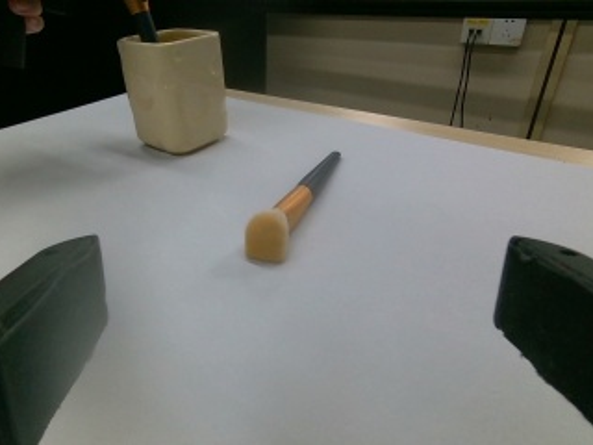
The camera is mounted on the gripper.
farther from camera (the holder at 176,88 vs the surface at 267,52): surface at 267,52
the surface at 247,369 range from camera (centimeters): 19
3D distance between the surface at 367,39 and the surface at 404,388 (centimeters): 150
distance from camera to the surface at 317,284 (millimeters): 239
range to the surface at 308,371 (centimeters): 19
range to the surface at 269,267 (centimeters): 25
